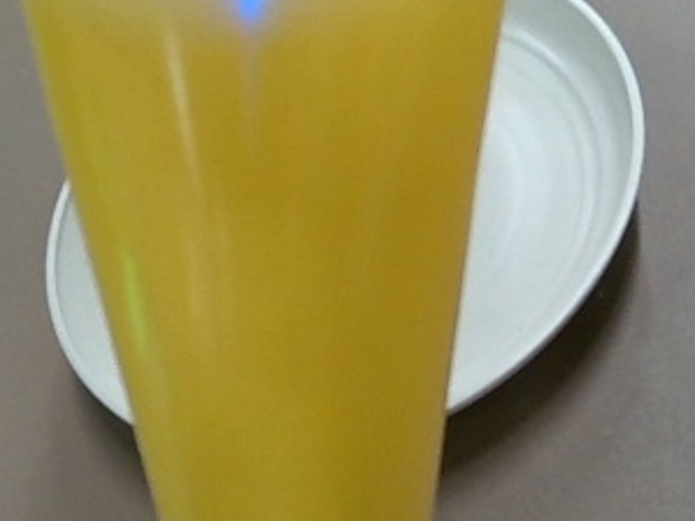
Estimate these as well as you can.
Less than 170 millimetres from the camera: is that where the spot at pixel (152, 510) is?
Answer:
no
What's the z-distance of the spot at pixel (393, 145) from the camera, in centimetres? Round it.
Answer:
8
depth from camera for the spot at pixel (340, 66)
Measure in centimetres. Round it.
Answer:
7
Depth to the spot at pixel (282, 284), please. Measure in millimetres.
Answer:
80
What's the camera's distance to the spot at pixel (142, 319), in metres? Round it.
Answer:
0.09
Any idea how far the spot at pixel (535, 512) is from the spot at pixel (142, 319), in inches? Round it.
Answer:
7
